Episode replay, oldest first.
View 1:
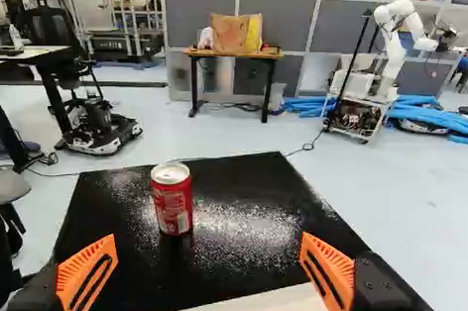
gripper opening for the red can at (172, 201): 0.054 m.
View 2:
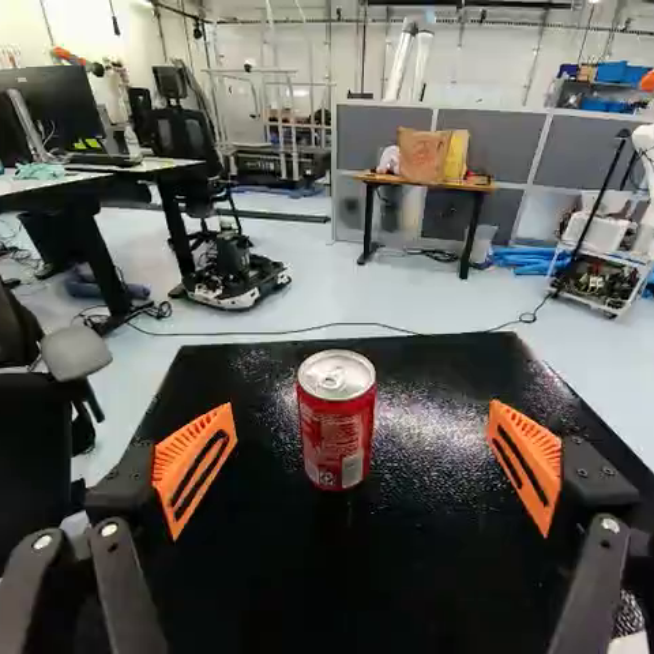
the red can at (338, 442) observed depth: 0.228 m.
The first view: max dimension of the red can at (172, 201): 0.115 m.
